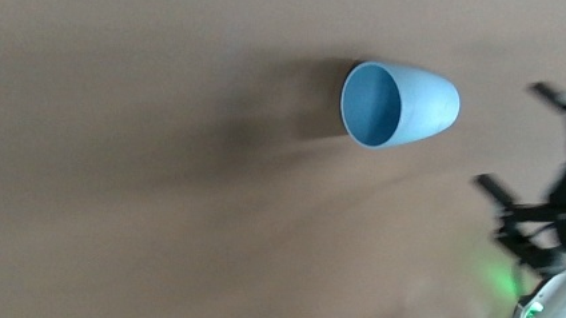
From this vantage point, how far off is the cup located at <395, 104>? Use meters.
0.491 meters
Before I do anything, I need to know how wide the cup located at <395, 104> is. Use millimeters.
70 millimeters
